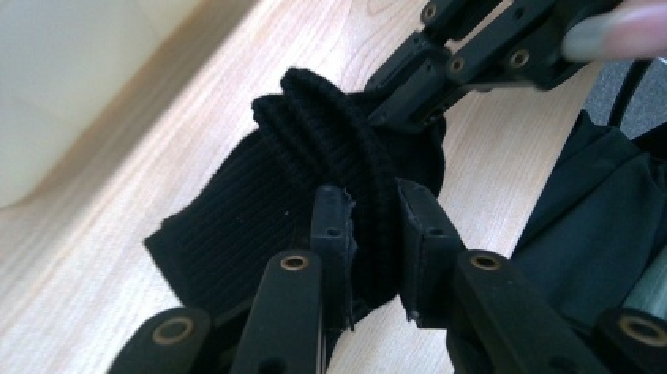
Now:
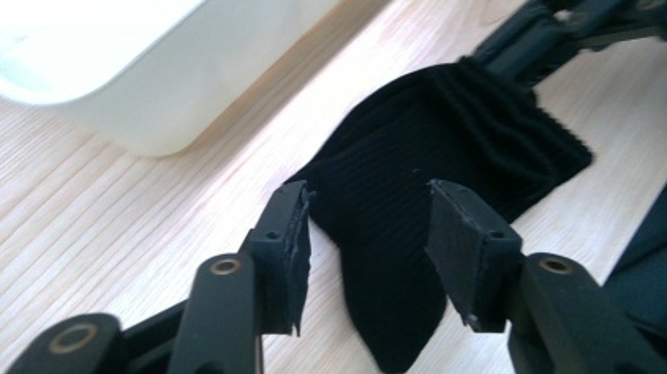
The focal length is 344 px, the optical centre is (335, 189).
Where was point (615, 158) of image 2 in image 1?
[507, 151]
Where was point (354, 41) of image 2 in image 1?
[227, 44]
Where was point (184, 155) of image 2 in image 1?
[30, 203]
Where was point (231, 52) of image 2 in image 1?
[52, 83]
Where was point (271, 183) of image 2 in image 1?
[144, 224]
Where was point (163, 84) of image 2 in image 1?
out of view
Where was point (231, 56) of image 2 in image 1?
[54, 86]
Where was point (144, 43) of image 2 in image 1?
out of view
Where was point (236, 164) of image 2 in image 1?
[99, 207]
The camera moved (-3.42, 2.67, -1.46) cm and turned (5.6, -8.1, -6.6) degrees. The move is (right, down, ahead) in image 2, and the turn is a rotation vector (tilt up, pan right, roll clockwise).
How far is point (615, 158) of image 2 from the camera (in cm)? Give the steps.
In image 1: (507, 151)
Lens distortion: small
Without the rotation = (507, 151) rotated by (-5.6, 8.1, 6.6) degrees = (574, 208)
Disparity in y = 208 - 158 = 50 px
Pixels from centre = 208 - 189 = 19 px
Depth = (focal length · move down - pixels from centre · move ahead) / disparity = (344 · 2.67 - 19 · (-1.46)) / 50 = (918.48 - (-27.74)) / 50 = 946.22 / 50 = 18.9 cm
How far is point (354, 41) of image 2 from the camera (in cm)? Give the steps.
In image 1: (227, 44)
Lens distortion: small
Without the rotation = (227, 44) rotated by (-5.6, 8.1, 6.6) degrees = (295, 78)
Disparity in x = 295 - 354 = -59 px
Pixels from centre = 295 - 335 = -40 px
Depth = (focal length · move right - pixels from centre · move ahead) / disparity = (344 · (-3.42) - (-40) · (-1.46)) / (-59) = (-1176.48 - 58.4) / (-59) = -1234.88 / (-59) = 20.9 cm
